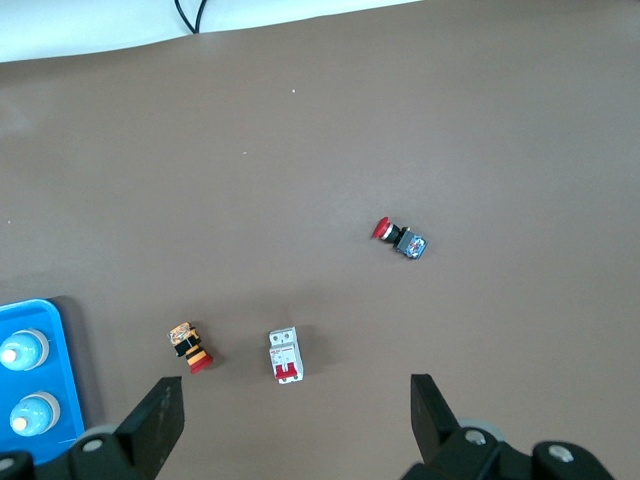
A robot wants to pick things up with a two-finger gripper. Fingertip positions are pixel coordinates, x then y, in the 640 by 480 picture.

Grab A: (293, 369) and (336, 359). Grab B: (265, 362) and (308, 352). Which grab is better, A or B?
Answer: B

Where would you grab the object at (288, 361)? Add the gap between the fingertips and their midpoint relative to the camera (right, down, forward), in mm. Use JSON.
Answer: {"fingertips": [[268, 358], [304, 351]], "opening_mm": 56, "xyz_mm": [-55, 173, 590]}

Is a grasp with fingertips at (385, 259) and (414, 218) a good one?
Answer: Yes

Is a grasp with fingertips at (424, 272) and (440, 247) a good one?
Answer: No

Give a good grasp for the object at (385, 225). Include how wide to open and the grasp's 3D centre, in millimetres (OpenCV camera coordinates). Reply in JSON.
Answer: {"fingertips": [[390, 253], [408, 223]], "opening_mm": 56, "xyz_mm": [122, -5, 615]}

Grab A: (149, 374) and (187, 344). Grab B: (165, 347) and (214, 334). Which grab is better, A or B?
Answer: B

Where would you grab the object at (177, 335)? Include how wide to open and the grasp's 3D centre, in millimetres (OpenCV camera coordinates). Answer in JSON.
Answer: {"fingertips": [[173, 356], [210, 328]], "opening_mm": 76, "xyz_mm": [-209, 162, 619]}

